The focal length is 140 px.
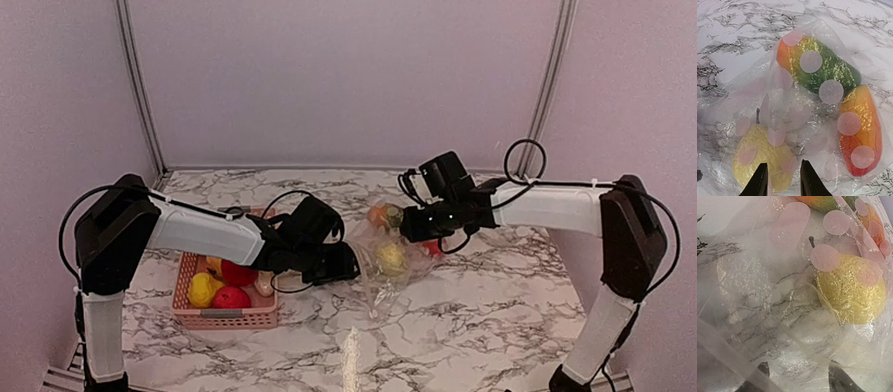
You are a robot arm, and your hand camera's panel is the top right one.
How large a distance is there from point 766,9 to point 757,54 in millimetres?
117

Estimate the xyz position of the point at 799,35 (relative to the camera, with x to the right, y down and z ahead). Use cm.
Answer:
(0.7, -8.0, 16.6)

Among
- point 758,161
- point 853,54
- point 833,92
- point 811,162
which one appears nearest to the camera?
point 758,161

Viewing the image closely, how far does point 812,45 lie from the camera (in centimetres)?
15.8

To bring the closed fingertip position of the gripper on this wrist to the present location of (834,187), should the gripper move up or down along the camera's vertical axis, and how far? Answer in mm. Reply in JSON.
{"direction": "down", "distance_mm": 78}

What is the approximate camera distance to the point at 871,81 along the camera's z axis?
20.3cm

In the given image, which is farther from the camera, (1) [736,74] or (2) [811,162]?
(1) [736,74]

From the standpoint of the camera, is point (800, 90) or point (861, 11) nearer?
point (800, 90)

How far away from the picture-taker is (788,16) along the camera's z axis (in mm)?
242

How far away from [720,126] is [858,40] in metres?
0.28

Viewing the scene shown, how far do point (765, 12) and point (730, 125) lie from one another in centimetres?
23.1

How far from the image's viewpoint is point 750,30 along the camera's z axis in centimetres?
24.0

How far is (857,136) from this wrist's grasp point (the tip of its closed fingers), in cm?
8.4

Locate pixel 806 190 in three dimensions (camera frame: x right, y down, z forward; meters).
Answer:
(0.009, 0.056, 0.073)

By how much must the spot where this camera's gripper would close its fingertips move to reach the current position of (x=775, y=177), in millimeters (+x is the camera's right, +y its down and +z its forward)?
(-12, 33, 38)

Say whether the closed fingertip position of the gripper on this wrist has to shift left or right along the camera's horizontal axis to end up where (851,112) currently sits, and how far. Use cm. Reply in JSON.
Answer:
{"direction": "right", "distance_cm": 6.6}

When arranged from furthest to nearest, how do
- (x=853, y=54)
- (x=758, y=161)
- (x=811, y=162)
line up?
(x=853, y=54), (x=811, y=162), (x=758, y=161)

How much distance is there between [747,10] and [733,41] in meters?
0.09

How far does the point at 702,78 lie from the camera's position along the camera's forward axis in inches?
8.76

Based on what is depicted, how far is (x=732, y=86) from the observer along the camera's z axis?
214mm

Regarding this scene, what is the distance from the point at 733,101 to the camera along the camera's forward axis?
0.683 ft

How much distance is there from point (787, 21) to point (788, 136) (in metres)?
0.20

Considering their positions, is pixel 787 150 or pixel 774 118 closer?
pixel 787 150

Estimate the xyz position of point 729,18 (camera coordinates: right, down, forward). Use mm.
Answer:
(-143, -180, 255)

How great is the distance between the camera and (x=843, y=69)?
0.486 ft

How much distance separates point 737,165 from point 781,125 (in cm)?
8.2

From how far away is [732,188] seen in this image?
0.17 m
